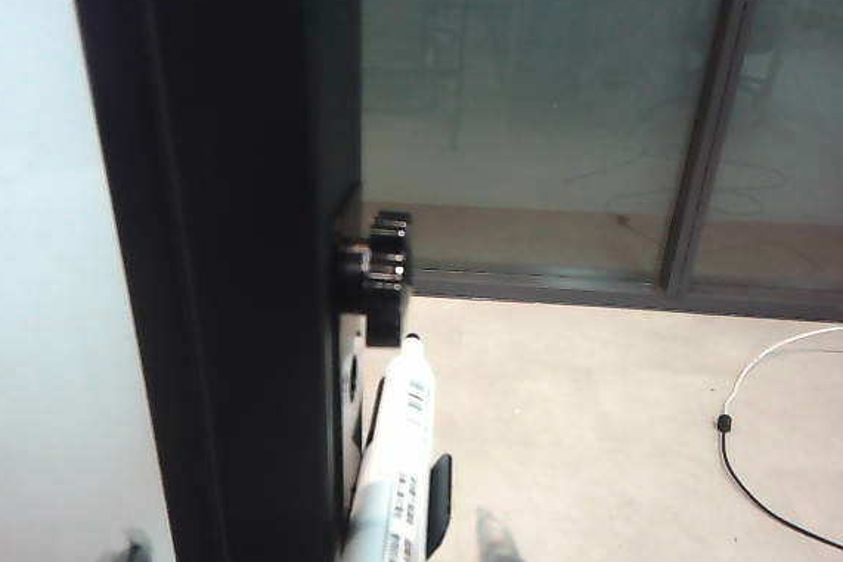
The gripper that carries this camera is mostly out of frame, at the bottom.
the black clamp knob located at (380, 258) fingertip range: 4.4 centimetres.
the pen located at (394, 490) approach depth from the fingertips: 2.5 centimetres.
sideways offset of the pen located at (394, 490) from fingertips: Right by 1.1 centimetres.
